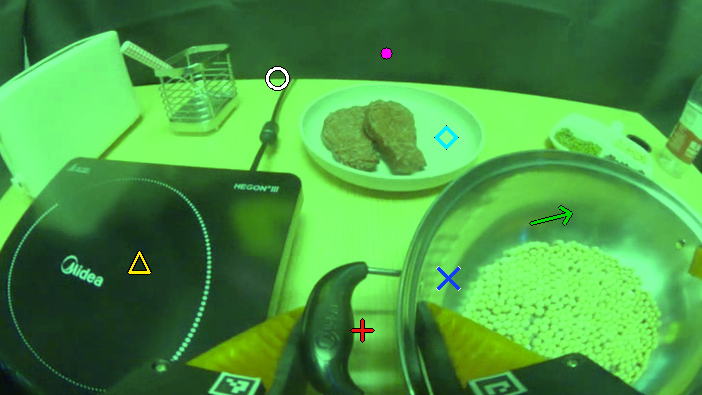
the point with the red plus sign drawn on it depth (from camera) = 20.4 centimetres.
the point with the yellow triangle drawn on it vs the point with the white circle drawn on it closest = The point with the yellow triangle drawn on it.
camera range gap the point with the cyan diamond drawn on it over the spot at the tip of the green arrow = 15.6 centimetres.
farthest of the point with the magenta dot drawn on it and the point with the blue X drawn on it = The point with the magenta dot drawn on it.
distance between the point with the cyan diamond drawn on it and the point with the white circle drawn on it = 36.9 centimetres.
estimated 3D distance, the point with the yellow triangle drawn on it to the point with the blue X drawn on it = 21.4 centimetres.
